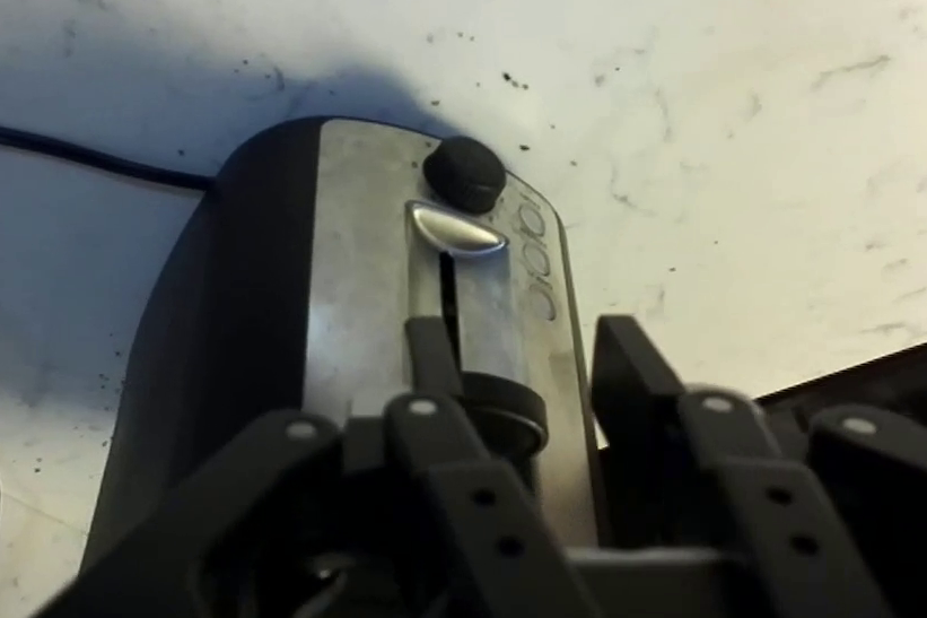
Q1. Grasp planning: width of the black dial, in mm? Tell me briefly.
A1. Just about 28 mm.

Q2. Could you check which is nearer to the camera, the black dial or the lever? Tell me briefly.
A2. The lever is closer to the camera.

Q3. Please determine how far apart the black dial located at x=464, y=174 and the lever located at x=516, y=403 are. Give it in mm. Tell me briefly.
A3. Roughly 91 mm.

